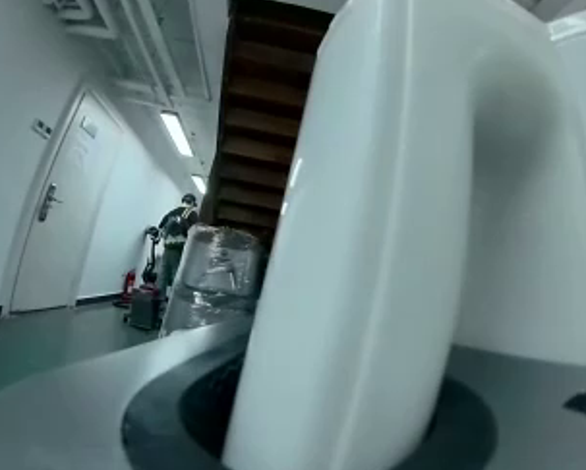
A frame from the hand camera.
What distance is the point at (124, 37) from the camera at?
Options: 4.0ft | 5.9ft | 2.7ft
5.9ft
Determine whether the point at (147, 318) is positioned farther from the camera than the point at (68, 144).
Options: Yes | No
Yes
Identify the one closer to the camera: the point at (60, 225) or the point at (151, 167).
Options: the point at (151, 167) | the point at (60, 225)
the point at (60, 225)
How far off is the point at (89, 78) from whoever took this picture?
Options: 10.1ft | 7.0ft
7.0ft
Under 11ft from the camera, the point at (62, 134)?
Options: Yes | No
Yes
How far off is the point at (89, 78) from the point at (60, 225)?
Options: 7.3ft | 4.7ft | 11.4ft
4.7ft
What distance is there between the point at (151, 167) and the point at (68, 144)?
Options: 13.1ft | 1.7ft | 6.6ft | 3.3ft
6.6ft
